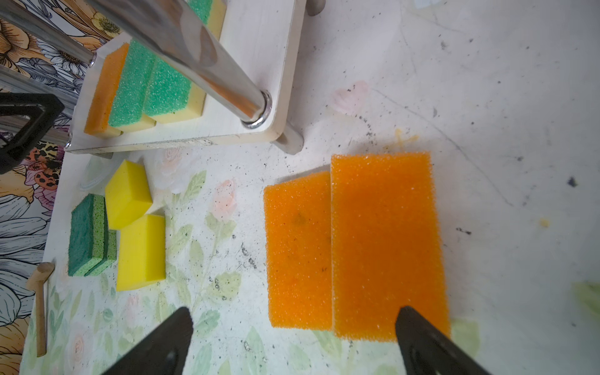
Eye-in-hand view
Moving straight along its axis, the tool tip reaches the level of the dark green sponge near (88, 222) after 23.7 centimetres.
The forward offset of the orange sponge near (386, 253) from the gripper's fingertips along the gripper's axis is 4.5 centimetres.
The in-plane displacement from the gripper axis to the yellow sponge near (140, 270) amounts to 19.8 centimetres to the left and 11.4 centimetres down.
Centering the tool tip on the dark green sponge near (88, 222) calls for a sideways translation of 33.9 centimetres to the left.
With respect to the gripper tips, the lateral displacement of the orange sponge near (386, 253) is 6.1 centimetres to the right.
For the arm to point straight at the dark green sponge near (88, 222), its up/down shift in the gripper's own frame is 10.1 centimetres down.
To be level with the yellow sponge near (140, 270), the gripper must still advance 14.6 centimetres.
